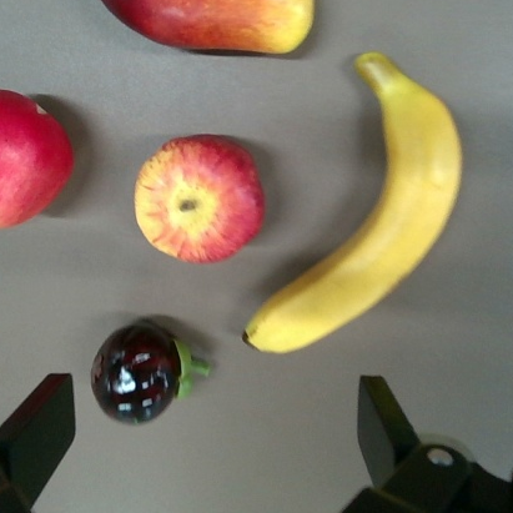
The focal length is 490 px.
> To retreat from the banana seen at [343, 287], should a gripper at the image's centre head right or left in the picture?
A: left
B: right
A
> Which way does the banana seen at [343, 287] travel if it's shoved outward, away from the photo's middle, right or left?
A: left
B: right
B
